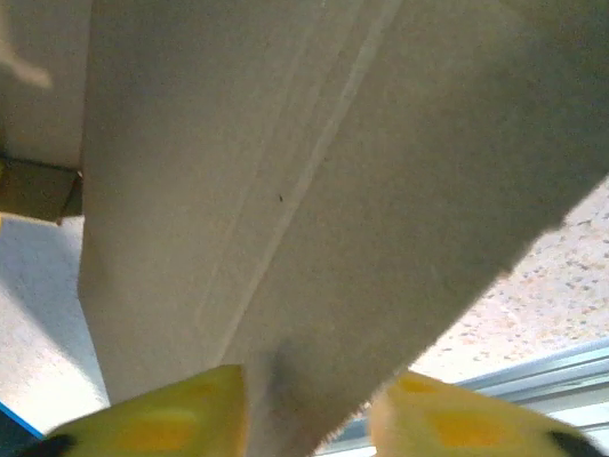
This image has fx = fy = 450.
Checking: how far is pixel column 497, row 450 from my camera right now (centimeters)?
6.0 centimeters
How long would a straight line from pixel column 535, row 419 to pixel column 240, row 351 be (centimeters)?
7.0 centimeters
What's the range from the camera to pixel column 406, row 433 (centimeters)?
6.4 centimeters
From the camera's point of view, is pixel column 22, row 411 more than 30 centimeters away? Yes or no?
yes
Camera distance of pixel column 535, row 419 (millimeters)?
67 millimeters
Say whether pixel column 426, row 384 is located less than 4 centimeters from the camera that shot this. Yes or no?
no
